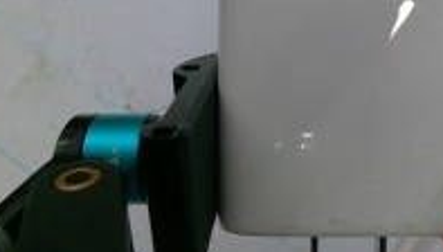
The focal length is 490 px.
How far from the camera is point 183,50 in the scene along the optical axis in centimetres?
26.6

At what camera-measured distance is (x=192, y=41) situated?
0.872ft

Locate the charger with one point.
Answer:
(354, 90)

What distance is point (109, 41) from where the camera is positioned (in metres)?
0.278

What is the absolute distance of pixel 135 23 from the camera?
0.276 meters

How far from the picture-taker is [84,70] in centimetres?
27.9

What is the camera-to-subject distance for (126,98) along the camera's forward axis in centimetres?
27.1

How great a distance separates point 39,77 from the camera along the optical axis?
0.937 ft

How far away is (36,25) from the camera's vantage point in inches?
11.46
